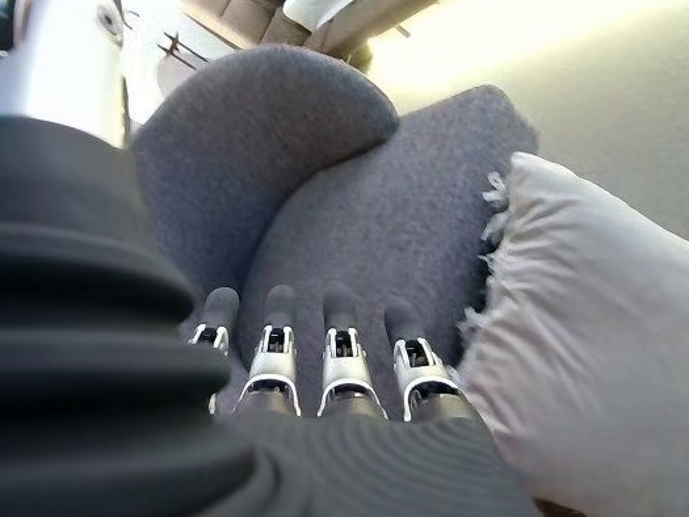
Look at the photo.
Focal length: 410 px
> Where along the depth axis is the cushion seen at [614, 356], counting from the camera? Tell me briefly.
45.6 centimeters, roughly.
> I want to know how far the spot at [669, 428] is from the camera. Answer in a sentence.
The camera is 46.5 centimeters from the spot at [669, 428].
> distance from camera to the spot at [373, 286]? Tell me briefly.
About 57.4 centimeters from the camera.
